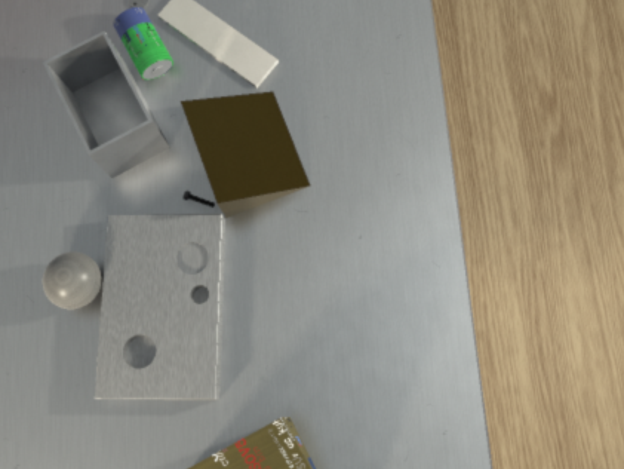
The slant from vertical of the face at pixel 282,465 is 52 degrees.
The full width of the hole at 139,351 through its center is 3 cm.
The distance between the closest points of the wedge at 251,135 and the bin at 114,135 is 3 cm.
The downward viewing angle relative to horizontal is 78 degrees.
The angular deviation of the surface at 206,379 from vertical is 90 degrees.
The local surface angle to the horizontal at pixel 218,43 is 0 degrees.
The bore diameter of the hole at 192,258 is 3 cm.
